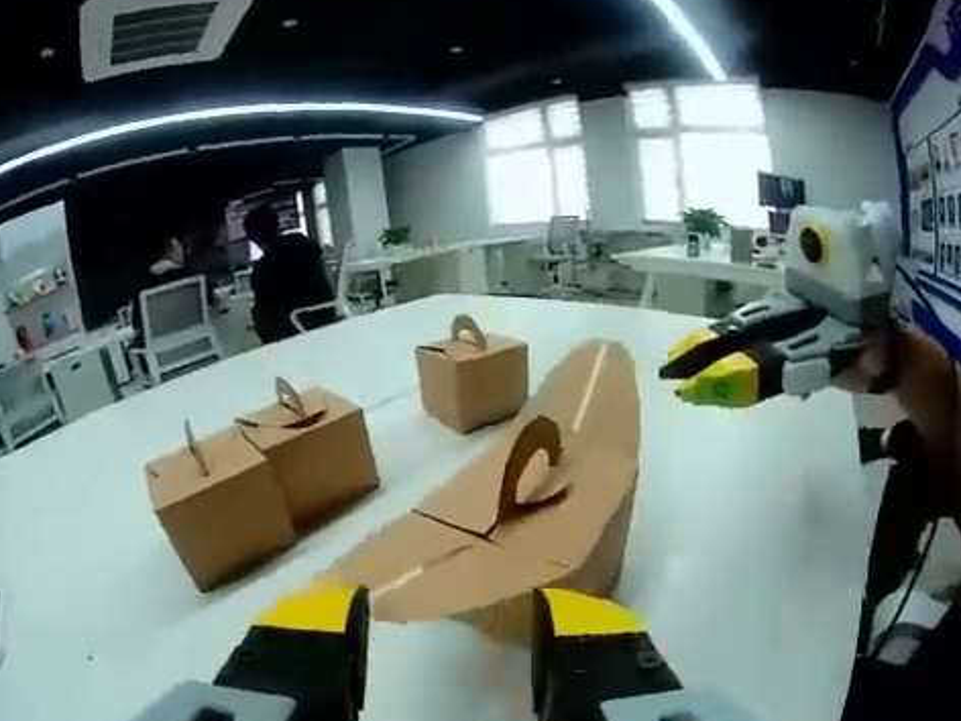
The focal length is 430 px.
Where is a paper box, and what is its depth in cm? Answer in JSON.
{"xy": [314, 440], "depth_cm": 34.1}
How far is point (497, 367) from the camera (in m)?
0.466
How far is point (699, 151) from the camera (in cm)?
328.2
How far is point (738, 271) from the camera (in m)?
1.687
